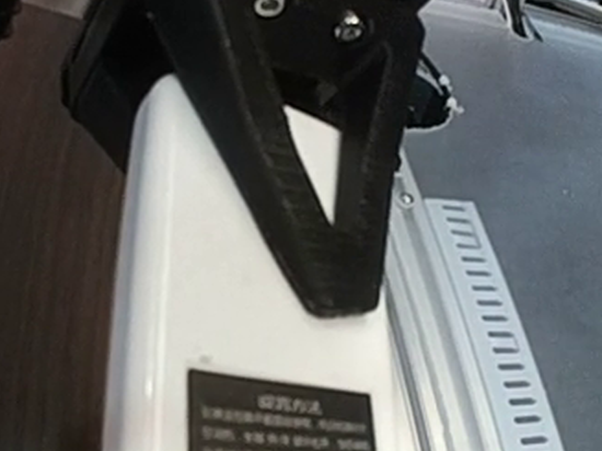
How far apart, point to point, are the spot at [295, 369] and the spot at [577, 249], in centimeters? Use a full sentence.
The spot at [295, 369] and the spot at [577, 249] sit about 37.3 centimeters from each other.
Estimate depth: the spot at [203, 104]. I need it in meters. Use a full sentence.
The estimated depth of the spot at [203, 104] from the camera is 0.113 meters.
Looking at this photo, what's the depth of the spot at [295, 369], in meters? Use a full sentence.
The z-distance from the camera to the spot at [295, 369] is 0.101 meters.
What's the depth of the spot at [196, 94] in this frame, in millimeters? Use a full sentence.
From the viewpoint of this photo, the spot at [196, 94] is 114 millimeters away.
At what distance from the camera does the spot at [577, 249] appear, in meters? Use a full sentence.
Seen from the camera, the spot at [577, 249] lies at a depth of 0.416 meters.
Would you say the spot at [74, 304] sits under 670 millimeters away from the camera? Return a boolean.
True
